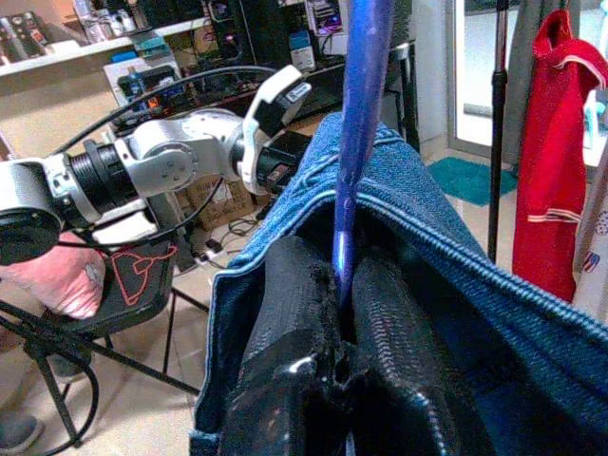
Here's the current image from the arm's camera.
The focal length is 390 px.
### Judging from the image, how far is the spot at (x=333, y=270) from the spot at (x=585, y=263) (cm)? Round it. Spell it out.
ninety centimetres

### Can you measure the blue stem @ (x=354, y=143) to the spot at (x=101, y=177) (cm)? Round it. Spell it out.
thirty-two centimetres

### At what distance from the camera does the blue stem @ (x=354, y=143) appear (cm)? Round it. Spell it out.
seven centimetres

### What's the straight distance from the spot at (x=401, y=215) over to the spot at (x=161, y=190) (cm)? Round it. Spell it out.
thirty-three centimetres

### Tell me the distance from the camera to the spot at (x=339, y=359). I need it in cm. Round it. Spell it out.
six centimetres

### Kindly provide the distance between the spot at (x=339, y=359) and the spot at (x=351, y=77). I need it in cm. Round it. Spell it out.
five centimetres

